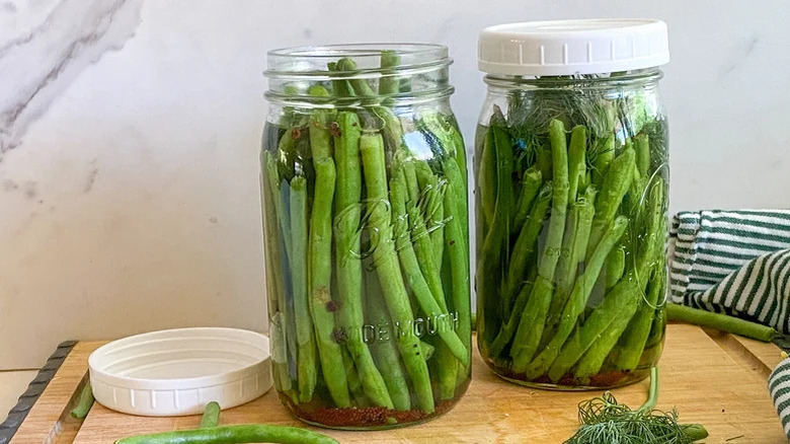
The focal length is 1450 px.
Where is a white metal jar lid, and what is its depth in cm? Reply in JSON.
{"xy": [572, 47], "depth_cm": 68.1}
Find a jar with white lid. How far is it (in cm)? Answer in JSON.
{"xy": [571, 202], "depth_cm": 70.0}
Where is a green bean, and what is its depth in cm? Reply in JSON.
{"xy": [352, 255], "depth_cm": 67.3}
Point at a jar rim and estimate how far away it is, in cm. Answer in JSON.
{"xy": [357, 53], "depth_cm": 70.9}
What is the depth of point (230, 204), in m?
0.83
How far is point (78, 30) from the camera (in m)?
0.80
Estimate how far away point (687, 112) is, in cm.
84.1
